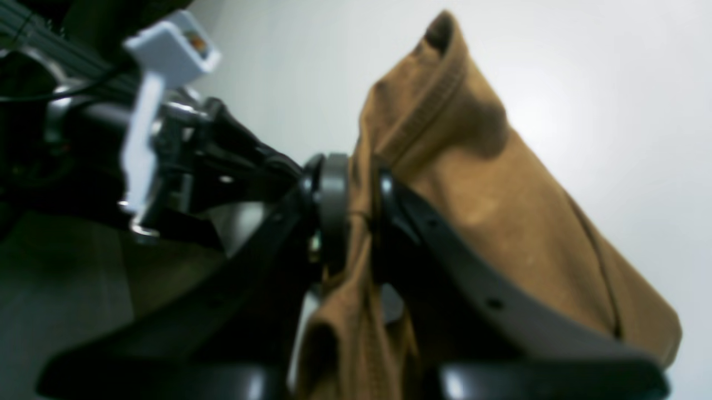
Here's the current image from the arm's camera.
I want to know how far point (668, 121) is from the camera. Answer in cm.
approx. 19.2 cm
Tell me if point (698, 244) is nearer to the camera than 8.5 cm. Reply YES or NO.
NO
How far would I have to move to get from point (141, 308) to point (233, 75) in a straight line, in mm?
approx. 1394 mm
